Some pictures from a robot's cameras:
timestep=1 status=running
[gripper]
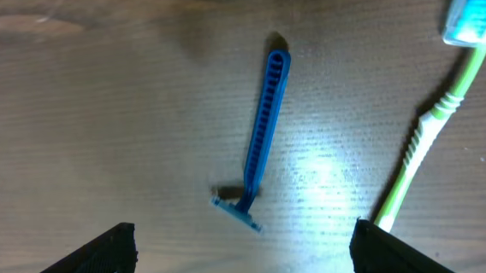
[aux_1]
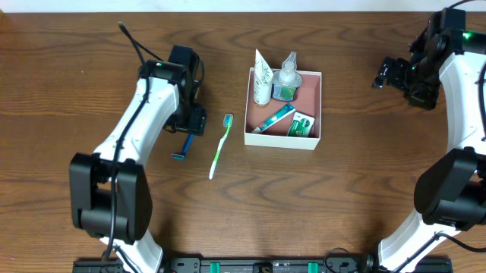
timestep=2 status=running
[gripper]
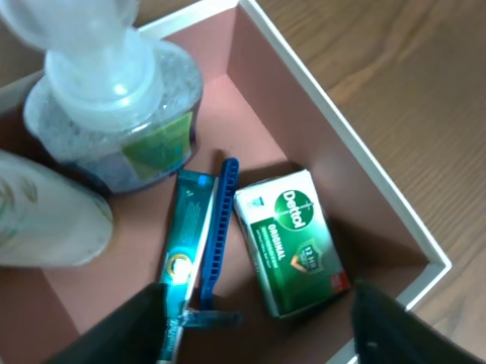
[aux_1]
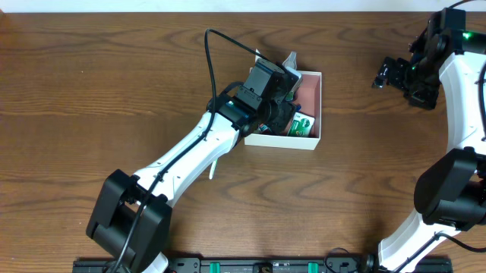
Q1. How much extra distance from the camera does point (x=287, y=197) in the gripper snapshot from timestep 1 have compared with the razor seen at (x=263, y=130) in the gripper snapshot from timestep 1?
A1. 1.1 inches

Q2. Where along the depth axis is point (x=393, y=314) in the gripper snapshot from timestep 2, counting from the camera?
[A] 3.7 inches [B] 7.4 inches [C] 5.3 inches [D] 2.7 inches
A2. D

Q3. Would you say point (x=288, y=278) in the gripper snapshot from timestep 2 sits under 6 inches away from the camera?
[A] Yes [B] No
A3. B

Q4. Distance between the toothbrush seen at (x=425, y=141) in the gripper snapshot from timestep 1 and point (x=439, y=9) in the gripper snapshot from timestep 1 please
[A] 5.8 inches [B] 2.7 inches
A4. B

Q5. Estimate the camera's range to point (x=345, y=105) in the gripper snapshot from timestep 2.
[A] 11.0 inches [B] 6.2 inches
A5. A

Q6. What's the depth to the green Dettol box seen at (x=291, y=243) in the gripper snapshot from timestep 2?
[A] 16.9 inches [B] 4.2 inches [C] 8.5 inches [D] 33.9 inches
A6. C

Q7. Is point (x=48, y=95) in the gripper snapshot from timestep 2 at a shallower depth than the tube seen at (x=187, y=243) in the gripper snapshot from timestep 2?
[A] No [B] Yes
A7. B

